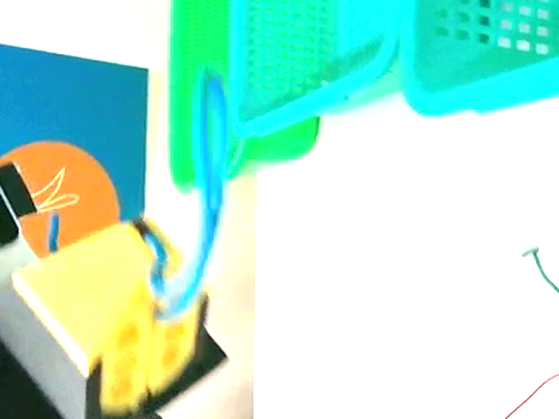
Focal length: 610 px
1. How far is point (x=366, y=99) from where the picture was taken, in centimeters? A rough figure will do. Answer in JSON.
{"estimate_cm": 53}
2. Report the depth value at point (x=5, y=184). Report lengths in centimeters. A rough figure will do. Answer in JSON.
{"estimate_cm": 25}
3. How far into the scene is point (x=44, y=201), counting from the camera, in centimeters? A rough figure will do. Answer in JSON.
{"estimate_cm": 75}
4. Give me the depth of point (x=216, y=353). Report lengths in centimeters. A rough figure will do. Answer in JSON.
{"estimate_cm": 23}
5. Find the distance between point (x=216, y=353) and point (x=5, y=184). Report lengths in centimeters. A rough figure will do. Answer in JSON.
{"estimate_cm": 11}
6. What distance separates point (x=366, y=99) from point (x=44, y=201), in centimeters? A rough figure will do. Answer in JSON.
{"estimate_cm": 42}
